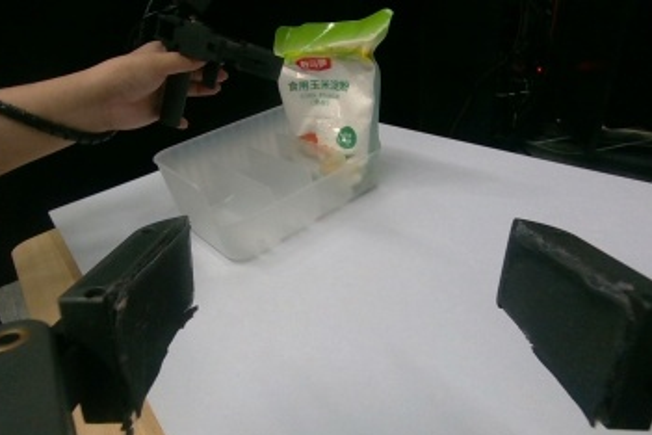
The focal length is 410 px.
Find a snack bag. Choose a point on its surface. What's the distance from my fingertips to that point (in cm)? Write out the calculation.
Where the fingertips would meet: at (337, 246), depth ≈ 11.2 cm
Snack bag: at (329, 79), depth ≈ 44.7 cm
Forward = object depth − fingertip depth = 44.7 − 11.2 = 33.5 cm
Right of the fingertips ≈ 1.8 cm
Down from the fingertips ≈ -16.6 cm
Total distance = √(forward² + right² + down²) = √(33.5² + 1.8² + (-16.6)²) = 37.4 cm
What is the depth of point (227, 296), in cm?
36.8
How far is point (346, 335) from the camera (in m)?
0.311
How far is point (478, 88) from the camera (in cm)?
160.8
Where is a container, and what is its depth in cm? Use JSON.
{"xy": [253, 190], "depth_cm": 42.3}
